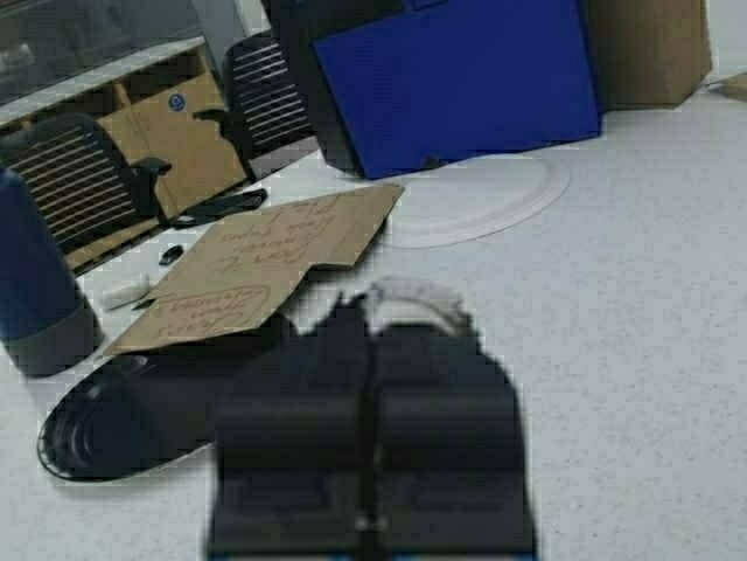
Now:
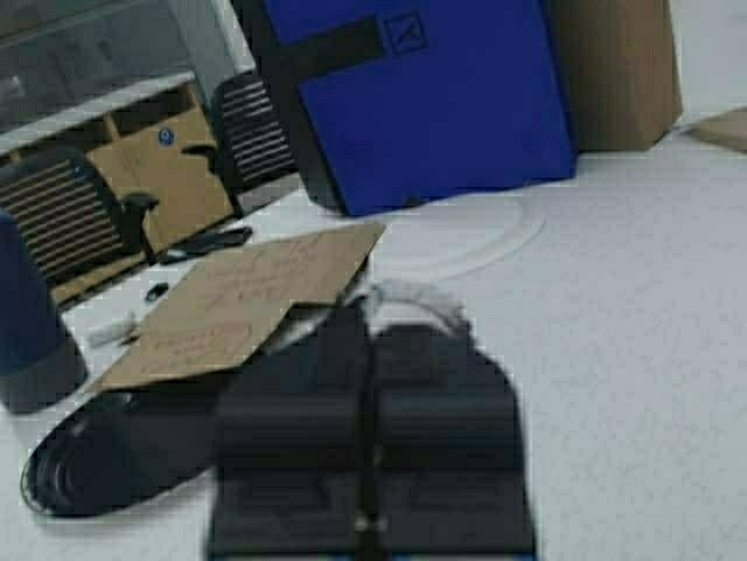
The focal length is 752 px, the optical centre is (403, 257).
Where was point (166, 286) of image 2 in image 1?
[181, 249]
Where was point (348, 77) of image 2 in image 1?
[366, 35]
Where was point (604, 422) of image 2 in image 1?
[635, 387]
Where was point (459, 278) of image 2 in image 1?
[481, 241]
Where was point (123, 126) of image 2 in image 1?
[138, 89]
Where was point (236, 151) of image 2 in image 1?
[248, 114]
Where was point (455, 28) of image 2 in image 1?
out of view
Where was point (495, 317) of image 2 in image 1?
[519, 280]
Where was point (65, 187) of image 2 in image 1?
[75, 153]
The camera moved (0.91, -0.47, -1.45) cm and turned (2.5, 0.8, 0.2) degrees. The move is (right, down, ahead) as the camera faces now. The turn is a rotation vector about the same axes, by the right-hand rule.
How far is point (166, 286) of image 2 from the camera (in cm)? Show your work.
Same point in image 1: (181, 249)
Lens distortion: small
Without the rotation = (181, 249) rotated by (-2.5, -0.8, -0.2) degrees = (169, 283)
Parallax in x = 169 - 166 = 3 px, too small to triangulate
Depth by eye ≈ 91.2 cm
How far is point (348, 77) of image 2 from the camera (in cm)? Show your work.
Same point in image 1: (366, 35)
Lens distortion: small
Without the rotation = (366, 35) rotated by (-2.5, -0.8, -0.2) degrees = (355, 70)
Parallax in x = 355 - 348 = 7 px, too small to triangulate
Depth by eye ≈ 82.7 cm
